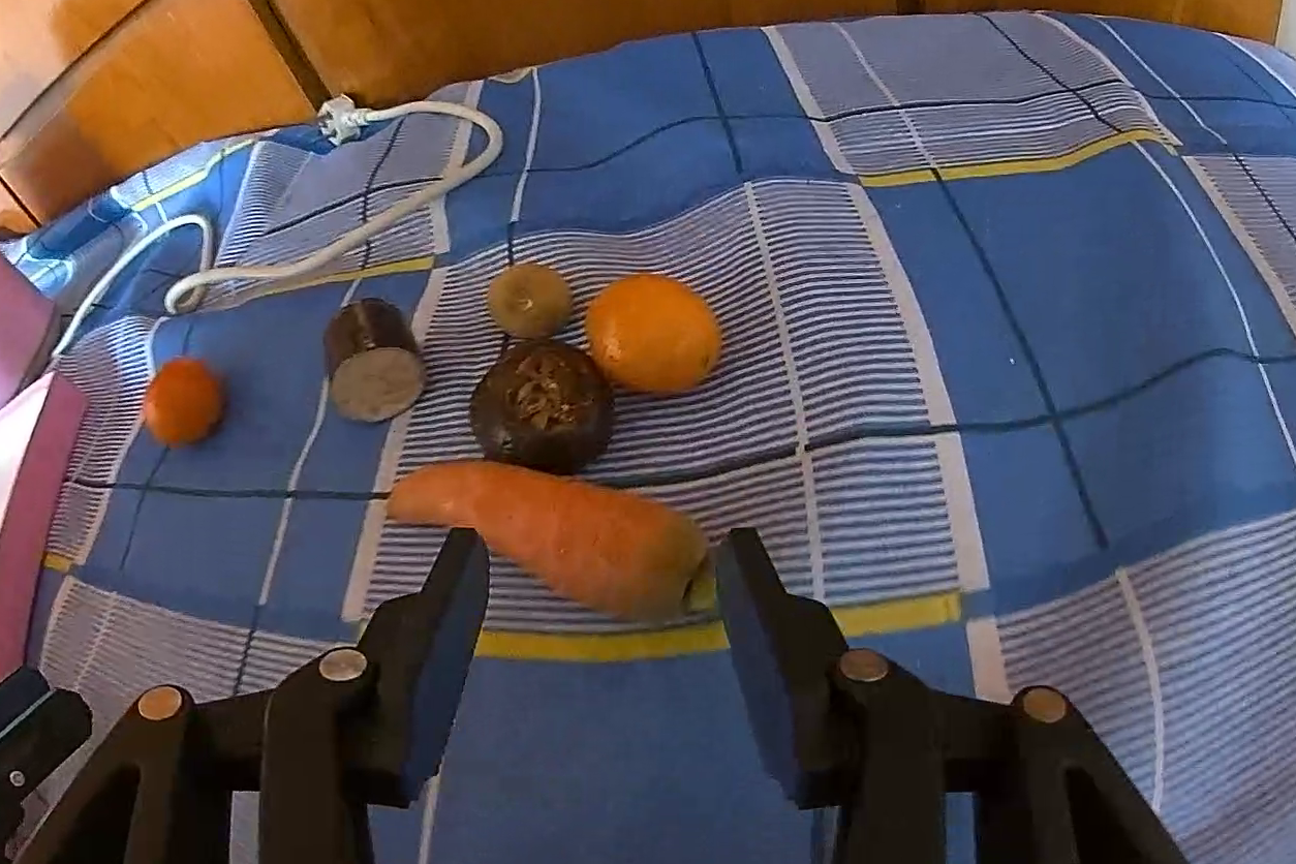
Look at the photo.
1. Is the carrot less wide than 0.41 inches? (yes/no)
No
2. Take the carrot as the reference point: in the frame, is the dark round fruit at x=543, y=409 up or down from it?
up
